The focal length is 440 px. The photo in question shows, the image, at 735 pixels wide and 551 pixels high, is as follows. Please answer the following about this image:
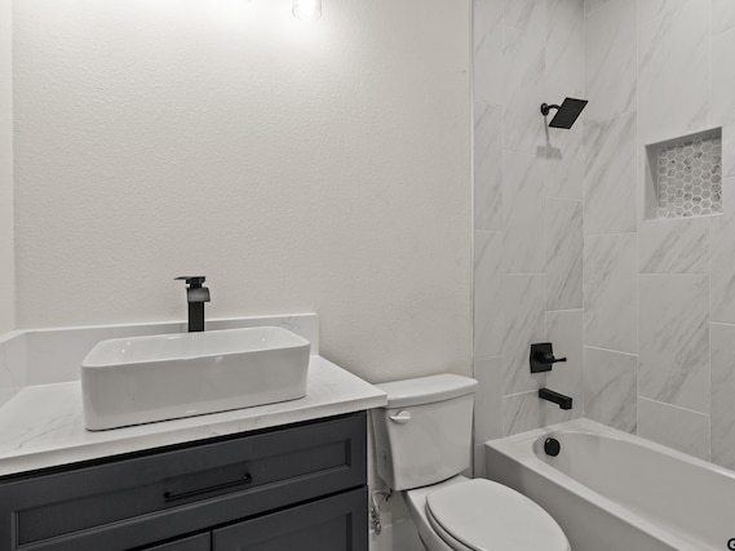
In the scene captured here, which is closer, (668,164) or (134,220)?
(134,220)

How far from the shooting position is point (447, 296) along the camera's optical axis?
1.82m

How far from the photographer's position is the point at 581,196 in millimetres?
2138

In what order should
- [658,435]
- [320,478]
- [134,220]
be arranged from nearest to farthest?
1. [320,478]
2. [134,220]
3. [658,435]

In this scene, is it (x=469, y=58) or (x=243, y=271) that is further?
(x=469, y=58)

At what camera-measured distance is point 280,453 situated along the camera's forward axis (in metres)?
1.00

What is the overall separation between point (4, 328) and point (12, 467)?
1.67 ft

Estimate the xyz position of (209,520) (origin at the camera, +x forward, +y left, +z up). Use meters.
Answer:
(0.93, 0.33, -0.52)

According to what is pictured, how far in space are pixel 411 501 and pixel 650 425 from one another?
1.16 m

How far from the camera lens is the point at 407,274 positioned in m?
1.72

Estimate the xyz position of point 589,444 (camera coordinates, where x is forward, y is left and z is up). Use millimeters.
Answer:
(1987, -1031, -785)

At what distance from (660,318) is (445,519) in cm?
127

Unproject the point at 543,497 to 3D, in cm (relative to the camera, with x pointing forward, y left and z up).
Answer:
(163, -67, -84)

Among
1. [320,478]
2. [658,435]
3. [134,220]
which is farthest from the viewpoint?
[658,435]

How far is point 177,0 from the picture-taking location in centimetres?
136

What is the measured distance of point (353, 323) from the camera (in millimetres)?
1630

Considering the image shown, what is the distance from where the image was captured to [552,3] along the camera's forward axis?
2051mm

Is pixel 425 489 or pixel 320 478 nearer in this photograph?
pixel 320 478

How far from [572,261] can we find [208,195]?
169 centimetres

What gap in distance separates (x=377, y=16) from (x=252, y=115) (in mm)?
645

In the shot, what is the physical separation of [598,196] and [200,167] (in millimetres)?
1780

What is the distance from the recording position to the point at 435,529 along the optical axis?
135 cm

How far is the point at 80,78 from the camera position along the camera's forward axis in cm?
126
